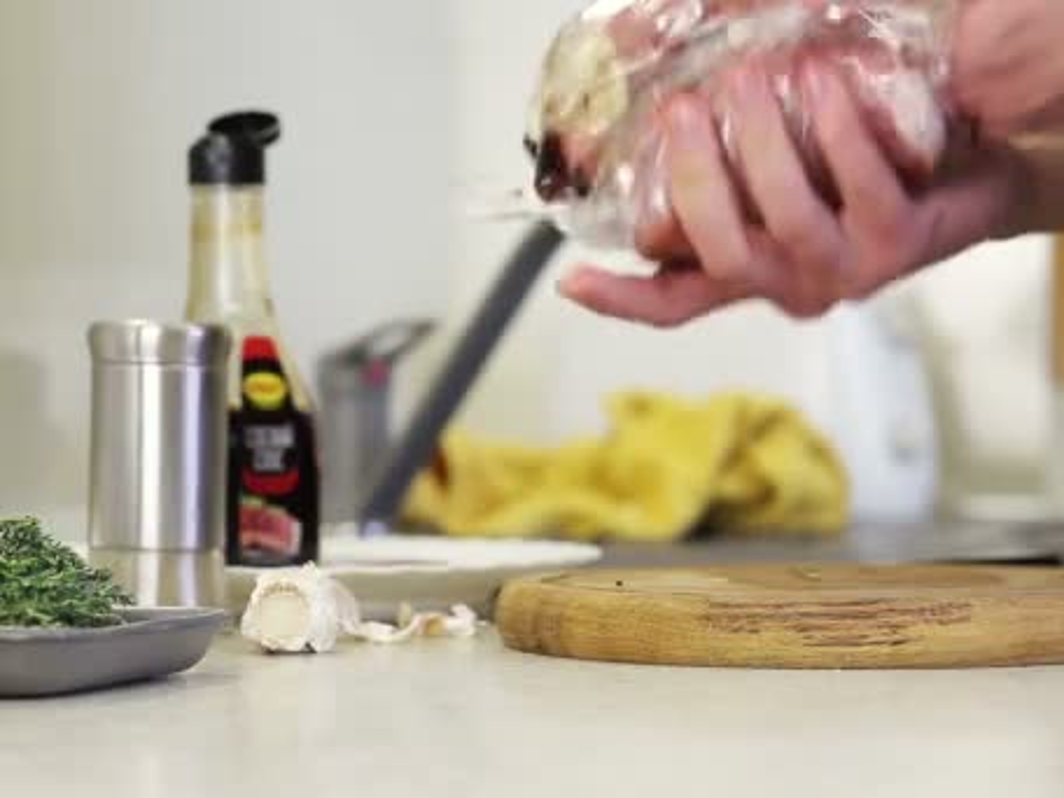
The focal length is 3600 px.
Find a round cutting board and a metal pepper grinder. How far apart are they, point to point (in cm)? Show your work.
Round cutting board: at (855, 614), depth ~ 142.5 cm
Metal pepper grinder: at (159, 460), depth ~ 147.5 cm
Difference across the image ~ 28.9 cm
Depth difference = 147.5 - 142.5 = 5.0 cm
Distance = sqrt(difference across the image**2 + depth difference**2) = sqrt(28.9**2 + 5.0**2) = 29.3 cm
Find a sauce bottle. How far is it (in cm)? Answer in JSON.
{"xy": [257, 351], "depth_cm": 164.0}
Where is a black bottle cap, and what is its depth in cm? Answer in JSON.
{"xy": [234, 150], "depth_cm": 160.2}
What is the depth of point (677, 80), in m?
1.537
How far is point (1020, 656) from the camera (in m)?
1.438
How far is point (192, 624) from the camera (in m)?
1.354
